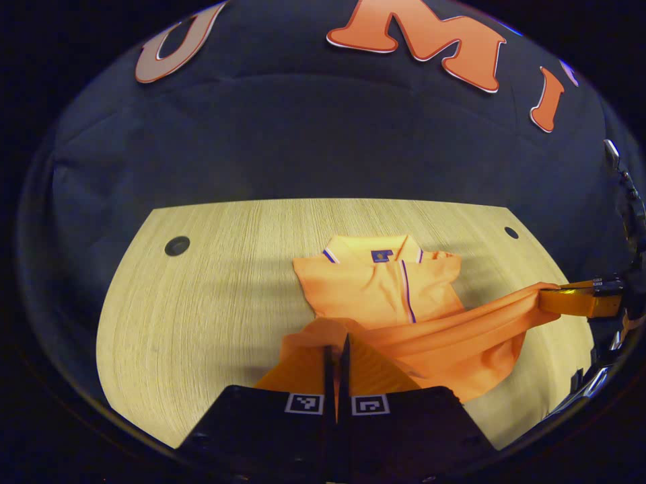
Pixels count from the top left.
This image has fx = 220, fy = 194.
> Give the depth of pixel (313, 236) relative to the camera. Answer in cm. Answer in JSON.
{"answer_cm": 43.5}
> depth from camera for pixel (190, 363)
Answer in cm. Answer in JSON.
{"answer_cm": 21.3}
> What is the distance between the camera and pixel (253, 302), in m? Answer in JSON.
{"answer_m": 0.309}
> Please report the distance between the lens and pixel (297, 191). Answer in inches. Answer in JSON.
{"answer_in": 19.0}
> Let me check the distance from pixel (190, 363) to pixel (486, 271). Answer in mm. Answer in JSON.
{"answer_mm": 580}
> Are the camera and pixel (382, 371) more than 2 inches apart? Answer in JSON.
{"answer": true}
